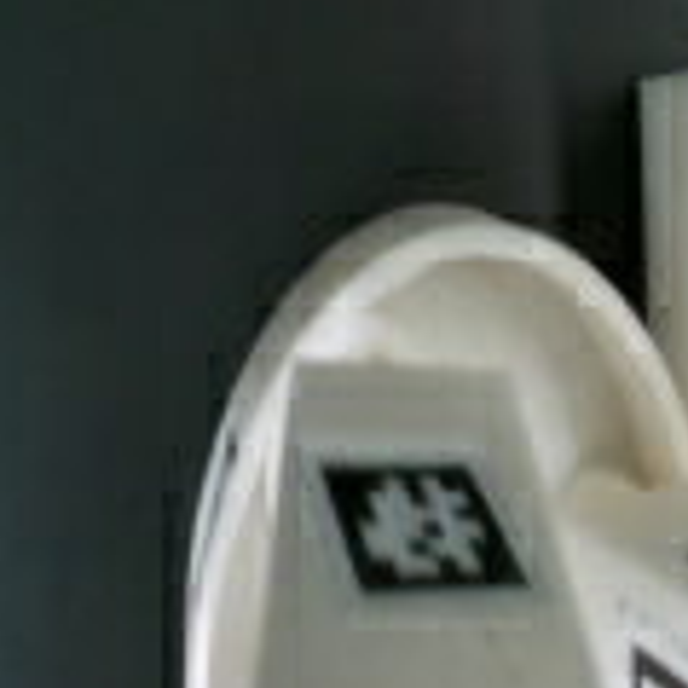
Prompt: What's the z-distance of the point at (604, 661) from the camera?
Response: 14.9 centimetres

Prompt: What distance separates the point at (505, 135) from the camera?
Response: 18.6 centimetres

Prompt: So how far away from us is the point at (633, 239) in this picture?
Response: 19.2 centimetres

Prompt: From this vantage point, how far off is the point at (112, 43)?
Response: 17.3 centimetres

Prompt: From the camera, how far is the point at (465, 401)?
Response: 12.7 centimetres

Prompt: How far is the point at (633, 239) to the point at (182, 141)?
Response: 9.4 centimetres

